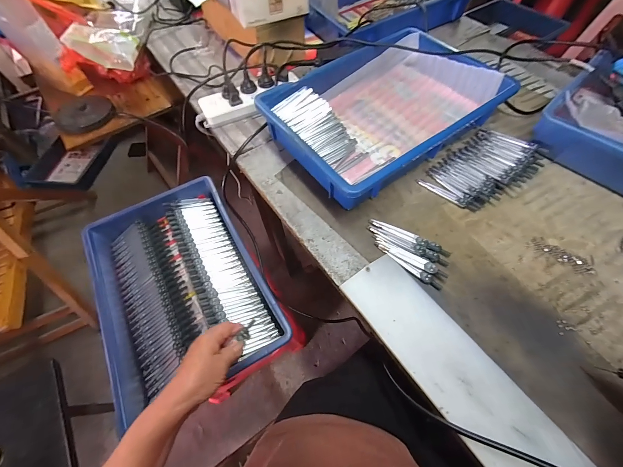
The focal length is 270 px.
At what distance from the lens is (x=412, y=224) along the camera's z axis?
17.66 inches

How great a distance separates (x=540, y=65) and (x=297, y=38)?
1.968 feet

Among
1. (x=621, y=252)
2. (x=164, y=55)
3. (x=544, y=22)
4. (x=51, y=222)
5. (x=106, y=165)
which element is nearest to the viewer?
(x=621, y=252)

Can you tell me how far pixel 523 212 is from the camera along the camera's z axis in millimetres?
443

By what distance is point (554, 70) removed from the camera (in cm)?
61.9

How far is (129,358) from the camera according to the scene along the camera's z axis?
1.541ft

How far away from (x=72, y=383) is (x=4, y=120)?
1165 millimetres

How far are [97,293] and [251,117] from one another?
461 mm

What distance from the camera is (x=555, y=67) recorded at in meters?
0.626

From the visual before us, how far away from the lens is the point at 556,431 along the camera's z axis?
0.294 metres

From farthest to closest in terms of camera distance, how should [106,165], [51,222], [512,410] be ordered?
[106,165] > [51,222] > [512,410]

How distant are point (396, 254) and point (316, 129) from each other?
26.5 cm

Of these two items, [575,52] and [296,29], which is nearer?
[296,29]

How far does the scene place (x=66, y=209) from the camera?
119.8 centimetres

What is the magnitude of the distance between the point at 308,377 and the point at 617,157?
0.906 metres

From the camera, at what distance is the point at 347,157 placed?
50.5 cm

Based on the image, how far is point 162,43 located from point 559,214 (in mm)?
984

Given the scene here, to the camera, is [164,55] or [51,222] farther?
[51,222]

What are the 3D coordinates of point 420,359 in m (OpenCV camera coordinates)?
(0.138, 0.160, 0.336)

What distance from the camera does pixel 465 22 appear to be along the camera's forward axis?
29.27 inches

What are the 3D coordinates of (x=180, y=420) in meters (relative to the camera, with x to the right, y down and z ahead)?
(-0.135, 0.193, 0.273)

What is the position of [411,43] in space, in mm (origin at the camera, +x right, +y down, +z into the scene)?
(225, -427, 596)

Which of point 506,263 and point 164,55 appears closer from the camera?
point 506,263
